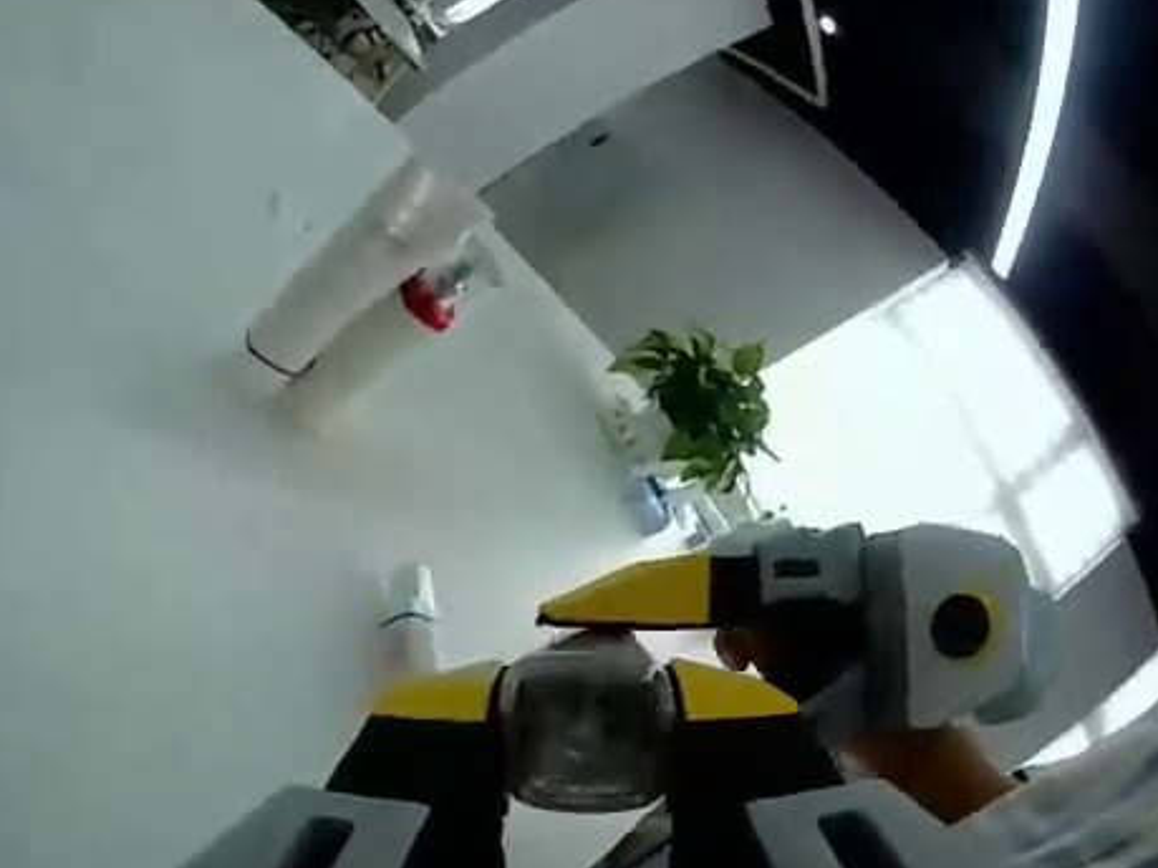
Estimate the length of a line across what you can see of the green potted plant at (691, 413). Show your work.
Actual size ≈ 32.3 cm
Endpoints: (687, 335), (695, 481)
Size in the image = sqrt((695 - 687)^2 + (481 - 335)^2) = 146 px
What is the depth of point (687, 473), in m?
1.09
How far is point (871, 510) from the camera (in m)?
2.11
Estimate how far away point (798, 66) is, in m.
2.58
